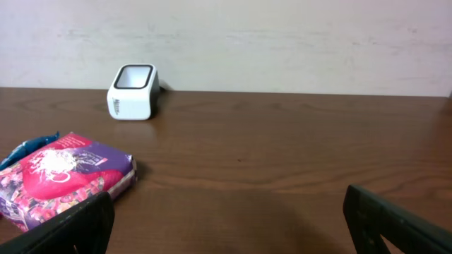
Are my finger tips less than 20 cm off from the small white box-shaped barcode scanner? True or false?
false

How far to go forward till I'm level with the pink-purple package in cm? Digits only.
14.9

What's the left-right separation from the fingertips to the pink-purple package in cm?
left 17.2

